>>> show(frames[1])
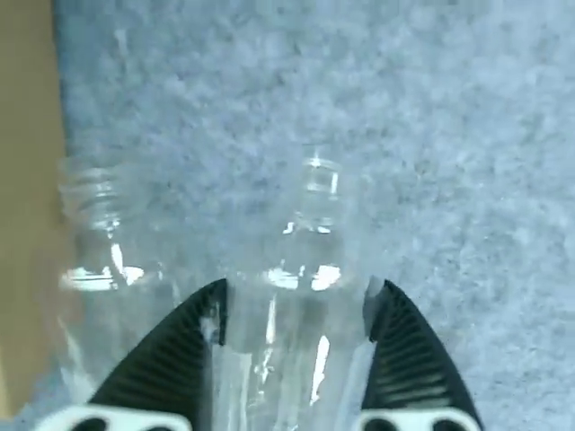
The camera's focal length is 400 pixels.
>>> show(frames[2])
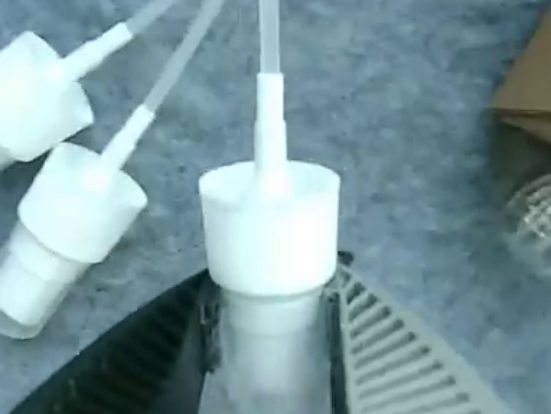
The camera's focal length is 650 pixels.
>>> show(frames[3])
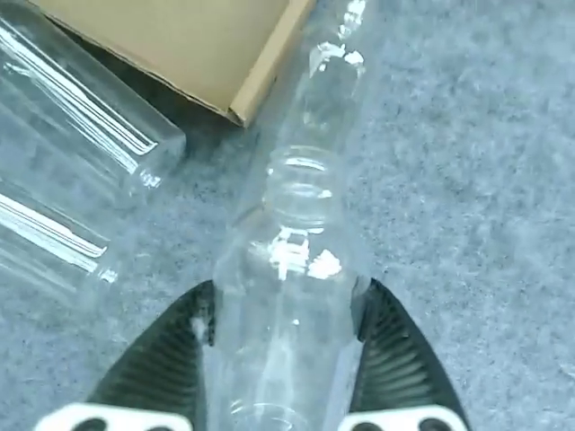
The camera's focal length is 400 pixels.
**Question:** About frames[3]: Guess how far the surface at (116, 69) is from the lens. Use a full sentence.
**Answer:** Measured from the camera, the surface at (116, 69) is 0.19 m away.

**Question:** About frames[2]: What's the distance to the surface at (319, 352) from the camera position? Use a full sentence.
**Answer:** The distance between the lens and the surface at (319, 352) is 0.12 m.

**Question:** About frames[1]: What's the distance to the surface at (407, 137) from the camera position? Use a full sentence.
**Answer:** The depth of the surface at (407, 137) is 0.11 m.

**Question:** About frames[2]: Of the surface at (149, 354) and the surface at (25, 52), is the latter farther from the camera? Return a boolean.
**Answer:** true

